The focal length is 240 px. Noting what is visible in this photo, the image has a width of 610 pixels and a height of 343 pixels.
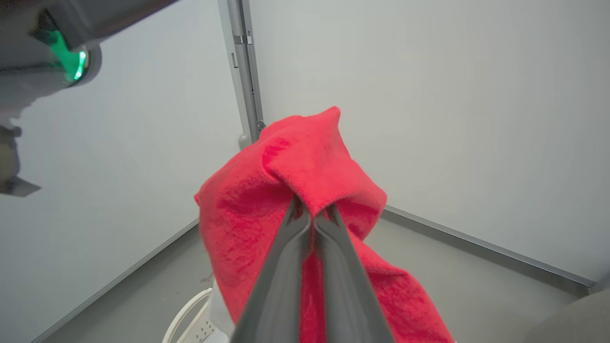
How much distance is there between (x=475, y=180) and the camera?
517 mm

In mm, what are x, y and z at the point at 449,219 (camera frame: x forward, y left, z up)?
(599, -375, -128)

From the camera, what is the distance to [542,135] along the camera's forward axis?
412 mm

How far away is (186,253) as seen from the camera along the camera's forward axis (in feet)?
2.179

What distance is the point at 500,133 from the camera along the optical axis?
44.8cm

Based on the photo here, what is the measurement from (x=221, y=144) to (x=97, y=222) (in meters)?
0.323

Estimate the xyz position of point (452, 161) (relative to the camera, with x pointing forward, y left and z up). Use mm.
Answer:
(525, -335, 22)

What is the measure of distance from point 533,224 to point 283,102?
0.686m

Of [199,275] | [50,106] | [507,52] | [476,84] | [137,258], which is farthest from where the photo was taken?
[199,275]

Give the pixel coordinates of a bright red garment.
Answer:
(286, 181)

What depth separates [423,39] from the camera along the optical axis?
439mm

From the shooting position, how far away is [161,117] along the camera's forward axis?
0.495 metres

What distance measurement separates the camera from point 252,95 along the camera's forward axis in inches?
29.53

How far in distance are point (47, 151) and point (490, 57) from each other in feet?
2.512

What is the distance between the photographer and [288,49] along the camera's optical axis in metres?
0.604

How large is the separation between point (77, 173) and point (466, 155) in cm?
76.7

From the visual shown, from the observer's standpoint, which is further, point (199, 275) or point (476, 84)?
point (199, 275)

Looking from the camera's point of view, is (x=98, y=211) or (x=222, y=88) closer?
(x=98, y=211)
